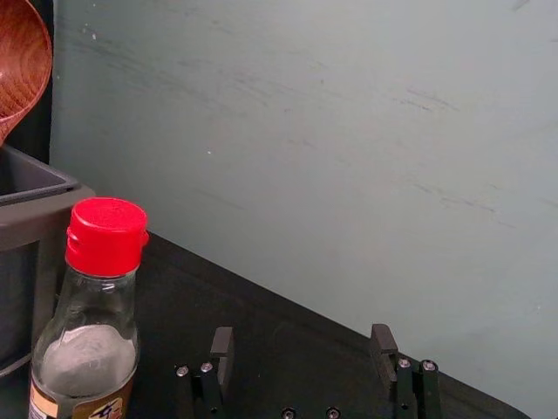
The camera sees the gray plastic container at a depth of 14.8 cm.
